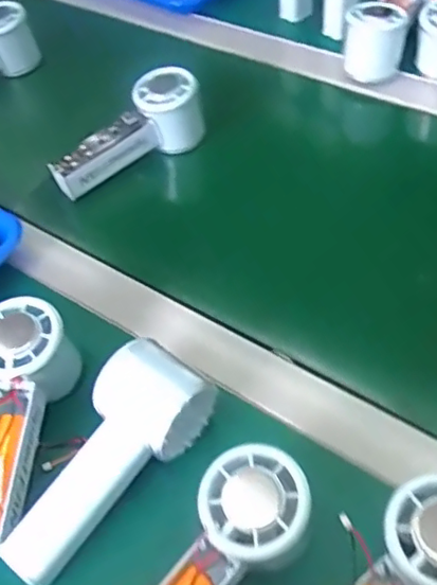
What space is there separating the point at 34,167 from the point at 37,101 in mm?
155

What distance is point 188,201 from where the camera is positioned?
903 mm

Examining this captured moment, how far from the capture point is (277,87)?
0.75 m

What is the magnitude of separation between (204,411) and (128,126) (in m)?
0.28

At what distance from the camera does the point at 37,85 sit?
0.74 m

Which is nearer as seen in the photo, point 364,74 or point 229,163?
point 364,74

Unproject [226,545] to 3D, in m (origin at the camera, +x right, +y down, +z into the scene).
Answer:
(0.004, 0.125, 0.316)

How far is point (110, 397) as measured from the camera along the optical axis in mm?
386

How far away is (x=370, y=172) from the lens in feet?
2.90

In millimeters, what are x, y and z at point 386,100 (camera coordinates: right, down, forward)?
(170, -194, 635)

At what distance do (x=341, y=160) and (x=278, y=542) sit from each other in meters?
0.63

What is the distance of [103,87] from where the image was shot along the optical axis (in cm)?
80.7

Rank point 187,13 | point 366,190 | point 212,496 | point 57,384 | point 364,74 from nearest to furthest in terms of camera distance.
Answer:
point 212,496, point 57,384, point 364,74, point 187,13, point 366,190

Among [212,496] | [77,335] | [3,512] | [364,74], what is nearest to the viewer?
[212,496]

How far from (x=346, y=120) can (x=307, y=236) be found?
257 mm

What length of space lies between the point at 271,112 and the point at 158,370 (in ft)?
1.60

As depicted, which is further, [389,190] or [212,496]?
[389,190]

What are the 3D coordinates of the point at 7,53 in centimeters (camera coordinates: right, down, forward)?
(-22.9, -26.0, 68.9)

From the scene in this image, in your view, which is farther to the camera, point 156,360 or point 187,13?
point 187,13

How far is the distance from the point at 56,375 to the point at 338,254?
2.074 ft

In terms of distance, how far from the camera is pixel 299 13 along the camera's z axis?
0.72 meters

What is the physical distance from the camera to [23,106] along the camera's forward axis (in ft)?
2.54

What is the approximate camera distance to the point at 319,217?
915 mm
